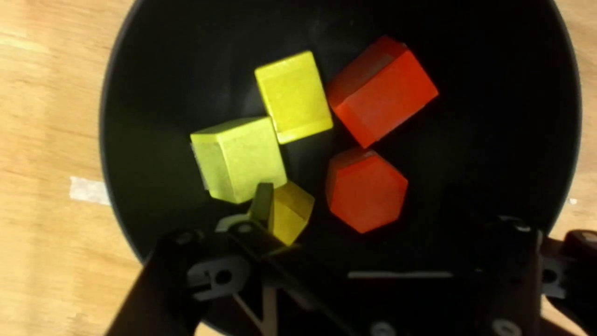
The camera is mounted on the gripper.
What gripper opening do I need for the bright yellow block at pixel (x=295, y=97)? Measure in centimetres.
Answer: 2.9 centimetres
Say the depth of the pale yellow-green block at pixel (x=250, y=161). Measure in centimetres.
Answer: 16.1 centimetres
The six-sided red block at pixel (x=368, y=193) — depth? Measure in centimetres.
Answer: 16.7 centimetres
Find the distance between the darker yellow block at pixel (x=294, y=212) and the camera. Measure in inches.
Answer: 6.6 inches
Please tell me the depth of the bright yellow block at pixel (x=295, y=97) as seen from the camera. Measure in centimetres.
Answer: 16.1 centimetres
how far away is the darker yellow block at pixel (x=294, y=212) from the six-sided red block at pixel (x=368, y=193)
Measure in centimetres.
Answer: 3.8 centimetres
